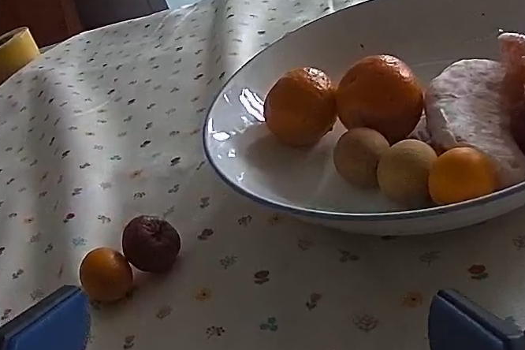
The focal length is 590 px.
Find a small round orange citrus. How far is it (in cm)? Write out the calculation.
Location: (107, 274)
Opposite edges: (88, 252), (122, 300)
Apparent size = √((122 - 88)² + (300 - 252)²) = 59 px
Physical size ≈ 2.5 cm
Depth = focal length · physical size / apparent size = 590 · 2.5 / 59 = 25.0 cm
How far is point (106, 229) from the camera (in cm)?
29.7
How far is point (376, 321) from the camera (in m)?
0.193
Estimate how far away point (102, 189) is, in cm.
33.0
